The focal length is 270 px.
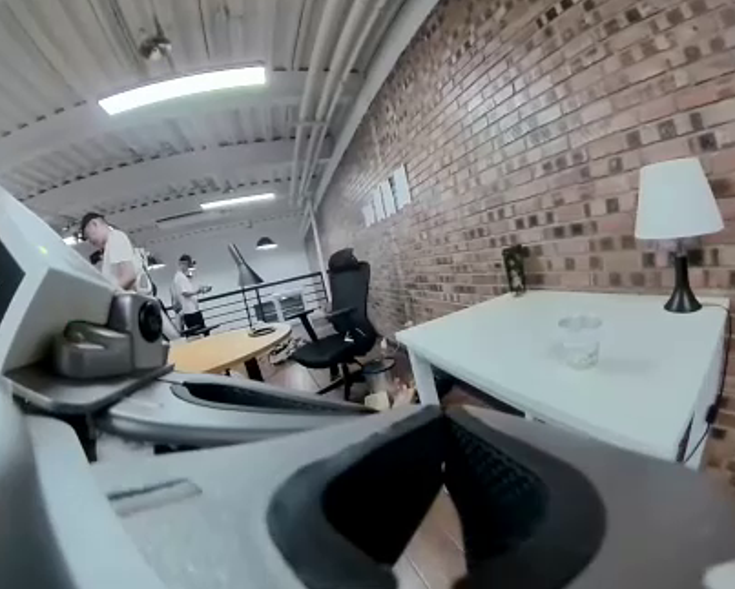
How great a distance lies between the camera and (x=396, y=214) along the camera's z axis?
7.136ft

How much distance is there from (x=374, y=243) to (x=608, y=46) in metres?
2.535

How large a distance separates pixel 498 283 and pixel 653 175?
34.98 inches

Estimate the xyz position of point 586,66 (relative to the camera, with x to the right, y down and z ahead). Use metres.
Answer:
(0.643, -0.731, 0.513)

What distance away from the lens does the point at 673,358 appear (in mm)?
286

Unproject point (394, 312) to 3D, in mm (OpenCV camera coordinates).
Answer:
(266, 184, 2758)

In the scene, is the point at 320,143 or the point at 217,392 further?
the point at 320,143

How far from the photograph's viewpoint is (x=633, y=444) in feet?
0.696

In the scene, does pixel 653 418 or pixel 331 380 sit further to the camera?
pixel 331 380

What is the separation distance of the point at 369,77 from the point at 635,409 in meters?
2.846

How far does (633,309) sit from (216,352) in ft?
5.698

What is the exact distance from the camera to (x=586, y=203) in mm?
682

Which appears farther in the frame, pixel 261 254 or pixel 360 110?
pixel 261 254

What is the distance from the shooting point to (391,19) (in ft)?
5.037

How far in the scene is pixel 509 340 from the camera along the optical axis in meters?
0.629

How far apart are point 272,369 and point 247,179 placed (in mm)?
3551

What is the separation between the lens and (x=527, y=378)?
17.35 inches

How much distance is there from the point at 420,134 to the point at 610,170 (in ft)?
4.105

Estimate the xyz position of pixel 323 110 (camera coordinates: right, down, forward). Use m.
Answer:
(-0.539, -1.862, 2.558)

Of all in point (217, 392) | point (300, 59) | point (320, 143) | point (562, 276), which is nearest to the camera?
point (217, 392)

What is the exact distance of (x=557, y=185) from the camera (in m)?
0.774

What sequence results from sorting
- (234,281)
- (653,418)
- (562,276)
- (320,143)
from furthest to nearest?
(234,281)
(320,143)
(562,276)
(653,418)

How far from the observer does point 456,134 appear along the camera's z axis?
4.034 feet
